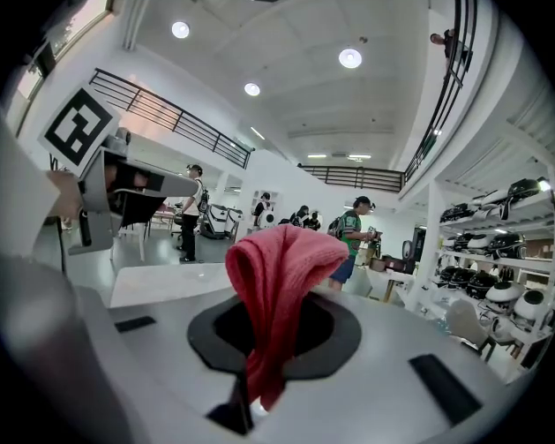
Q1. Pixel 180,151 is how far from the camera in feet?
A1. The distance from the camera to pixel 180,151 is 9.4 feet.

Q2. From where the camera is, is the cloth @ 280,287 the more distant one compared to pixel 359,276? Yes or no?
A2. no

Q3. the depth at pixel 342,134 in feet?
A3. The estimated depth of pixel 342,134 from the camera is 15.3 feet.

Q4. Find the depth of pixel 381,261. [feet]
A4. From the viewpoint of this photo, pixel 381,261 is 4.8 feet away.

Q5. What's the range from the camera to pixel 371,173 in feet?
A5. From where the picture was taken, pixel 371,173 is about 13.4 feet away.

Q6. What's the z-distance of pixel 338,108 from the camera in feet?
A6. As far as I can tell, pixel 338,108 is 11.8 feet from the camera.

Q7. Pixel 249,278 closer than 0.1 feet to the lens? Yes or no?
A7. no

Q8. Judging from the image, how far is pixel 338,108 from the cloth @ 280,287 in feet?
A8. Pixel 338,108 and the cloth @ 280,287 are 19.2 feet apart.

